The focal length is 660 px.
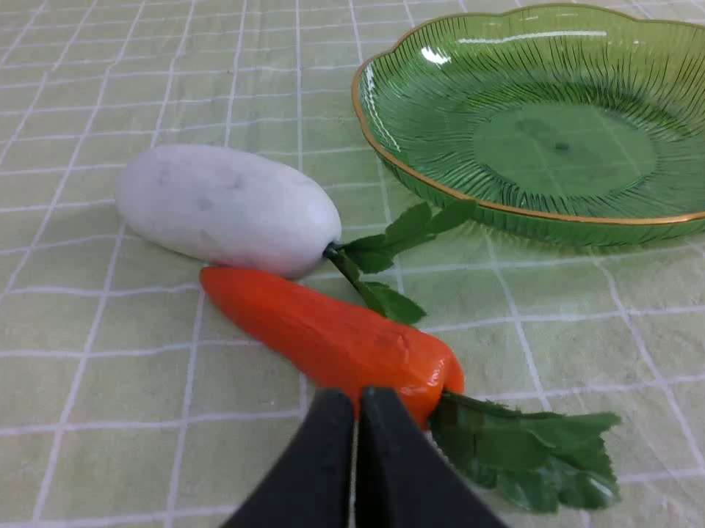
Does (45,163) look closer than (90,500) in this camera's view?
No

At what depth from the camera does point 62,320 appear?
0.30 metres

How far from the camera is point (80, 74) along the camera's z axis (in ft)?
1.64

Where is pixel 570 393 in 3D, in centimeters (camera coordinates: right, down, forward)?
(8.7, 5.2, 26.6)

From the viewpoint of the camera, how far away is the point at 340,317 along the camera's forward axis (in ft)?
0.86

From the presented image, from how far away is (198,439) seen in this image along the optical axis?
25.4 centimetres

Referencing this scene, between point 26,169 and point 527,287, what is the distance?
0.30 meters

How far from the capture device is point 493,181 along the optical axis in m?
0.38

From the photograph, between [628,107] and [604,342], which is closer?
[604,342]

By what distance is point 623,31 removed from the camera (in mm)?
446

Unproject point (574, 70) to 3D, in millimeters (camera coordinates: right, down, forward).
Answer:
(150, -131, 453)

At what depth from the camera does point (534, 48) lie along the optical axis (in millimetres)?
453

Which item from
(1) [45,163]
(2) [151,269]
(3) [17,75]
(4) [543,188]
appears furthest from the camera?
(3) [17,75]

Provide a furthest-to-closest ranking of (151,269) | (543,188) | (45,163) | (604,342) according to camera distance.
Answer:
(45,163) → (543,188) → (151,269) → (604,342)

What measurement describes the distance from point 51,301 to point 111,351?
50 mm

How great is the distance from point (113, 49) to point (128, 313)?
311mm

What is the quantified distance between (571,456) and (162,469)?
14.8 cm

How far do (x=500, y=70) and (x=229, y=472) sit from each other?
32.6cm

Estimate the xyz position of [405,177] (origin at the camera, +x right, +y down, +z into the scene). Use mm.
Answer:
(26, -43, 333)

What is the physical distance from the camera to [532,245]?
1.093ft

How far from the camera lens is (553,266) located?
32.1cm

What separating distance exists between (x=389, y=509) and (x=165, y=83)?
457 mm

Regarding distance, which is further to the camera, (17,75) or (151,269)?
(17,75)
